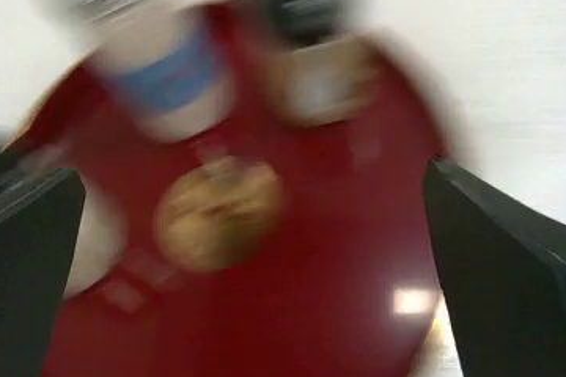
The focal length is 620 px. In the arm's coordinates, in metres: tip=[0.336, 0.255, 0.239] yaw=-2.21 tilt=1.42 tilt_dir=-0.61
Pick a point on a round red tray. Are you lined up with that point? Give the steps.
Round red tray: at (253, 366)
Spot straight below the gripper: (346, 338)
Gap right in the image ~ -0.050 m
Gap up in the image ~ -0.013 m
Image right, in the arm's axes = (cos(yaw), sin(yaw)) = (cos(-2.21), sin(-2.21)) = (-0.597, -0.803)
Image up, in the arm's axes = (-sin(yaw), cos(yaw)) = (0.803, -0.597)
Move = gap right * image right + gap up * image up = -0.050 * (-0.597, -0.803) + (-0.013) * (0.803, -0.597) = (0.019, 0.048) m
Target = tip + move = (0.336, 0.255) + (0.019, 0.048) = (0.355, 0.303) m
Distance to move = sqrt(0.019**2 + 0.048**2) = 0.052 m
Lined up (within 0.02 m)? 0.052 >= 0.02, so no
